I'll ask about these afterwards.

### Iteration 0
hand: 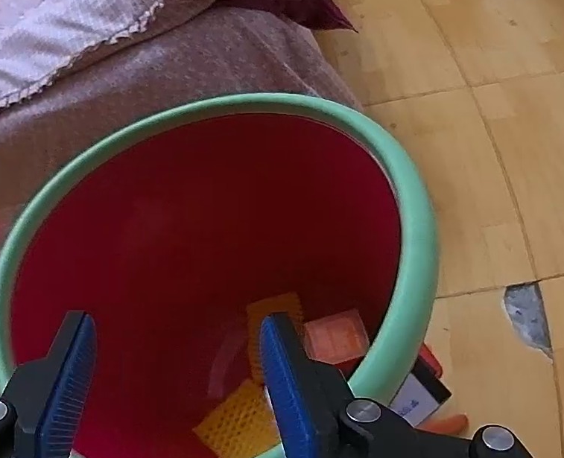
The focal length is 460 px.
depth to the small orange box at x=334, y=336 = 38.4 centimeters
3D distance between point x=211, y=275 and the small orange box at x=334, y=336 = 12.1 centimeters
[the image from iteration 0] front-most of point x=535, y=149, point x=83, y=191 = point x=83, y=191
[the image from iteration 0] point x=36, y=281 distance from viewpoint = 26.1 centimeters

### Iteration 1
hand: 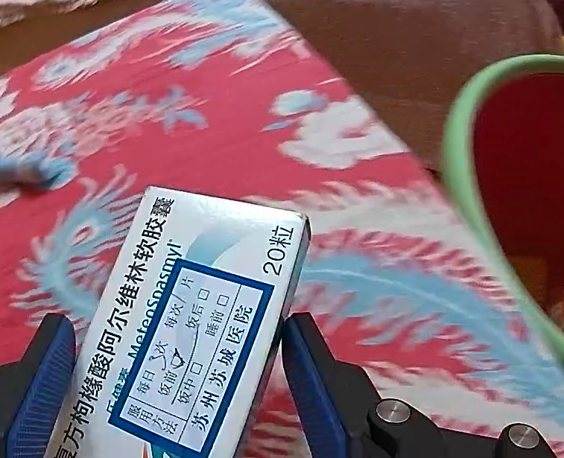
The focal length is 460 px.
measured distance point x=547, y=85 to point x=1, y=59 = 116.6 centimeters
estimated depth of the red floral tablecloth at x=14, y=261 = 22.8 centimeters
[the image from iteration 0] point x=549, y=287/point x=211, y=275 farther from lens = point x=549, y=287
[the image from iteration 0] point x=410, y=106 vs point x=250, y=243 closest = point x=250, y=243
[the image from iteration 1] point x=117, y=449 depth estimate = 9.9 centimeters
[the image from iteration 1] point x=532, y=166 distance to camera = 34.1 centimeters
